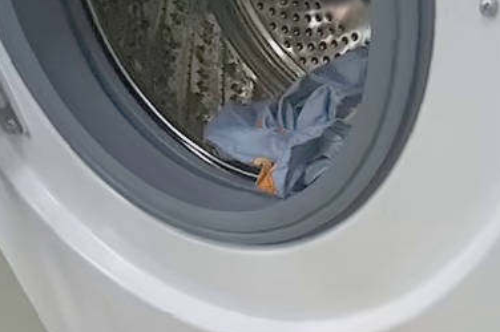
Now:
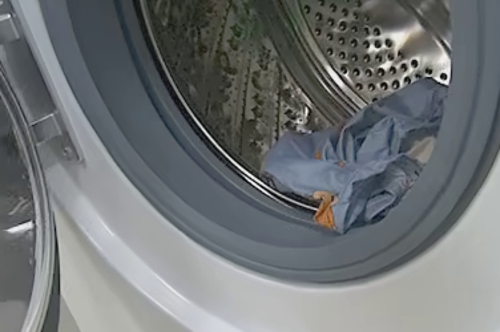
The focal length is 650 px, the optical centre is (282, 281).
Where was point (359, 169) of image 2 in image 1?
[297, 135]
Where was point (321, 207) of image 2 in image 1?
[261, 173]
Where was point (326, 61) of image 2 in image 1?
[269, 35]
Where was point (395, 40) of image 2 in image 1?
[335, 14]
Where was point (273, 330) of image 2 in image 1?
[220, 295]
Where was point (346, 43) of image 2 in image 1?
[288, 17]
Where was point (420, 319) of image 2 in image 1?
[356, 276]
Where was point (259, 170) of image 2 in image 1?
[202, 139]
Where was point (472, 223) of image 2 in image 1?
[398, 180]
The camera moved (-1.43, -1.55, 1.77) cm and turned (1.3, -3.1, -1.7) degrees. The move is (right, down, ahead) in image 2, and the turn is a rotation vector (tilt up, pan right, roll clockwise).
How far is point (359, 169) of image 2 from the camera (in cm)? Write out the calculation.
In image 1: (297, 135)
Lens distortion: small
Without the rotation = (297, 135) rotated by (-1.3, 3.1, 1.7) degrees = (336, 151)
Shift in x = 336 − 359 = -23 px
Pixels from centre = 336 − 282 = 54 px
Depth = (focal length × move right − pixels from centre × move ahead) / shift = (650 × (-1.43) − 54 × 1.77) / (-23) = (-929.5 − 95.58) / (-23) = -1025.08 / (-23) = 44.6 cm
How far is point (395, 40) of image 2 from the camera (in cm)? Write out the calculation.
In image 1: (335, 14)
Lens distortion: small
Without the rotation = (335, 14) rotated by (-1.3, 3.1, 1.7) degrees = (378, 32)
Shift in x = 378 − 395 = -17 px
Pixels from centre = 378 − 282 = 96 px
Depth = (focal length × move right − pixels from centre × move ahead) / shift = (650 × (-1.43) − 96 × 1.77) / (-17) = (-929.5 − 169.92) / (-17) = -1099.42 / (-17) = 64.7 cm
